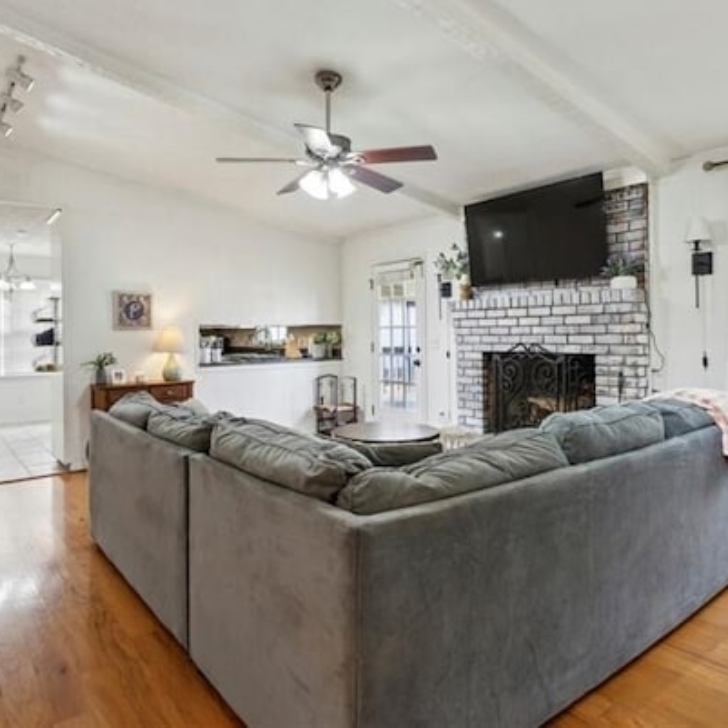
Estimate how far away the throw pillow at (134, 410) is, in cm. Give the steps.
Edges: (109, 408), (146, 430)
Actual size ≈ 22.6 cm
Apparent size = √((146 - 109)² + (430 - 408)²) = 43 px
Focal length ≈ 570 px
Distance from the camera = focal length · actual size / apparent size = 570 · 22.6 / 43 = 299.6 cm
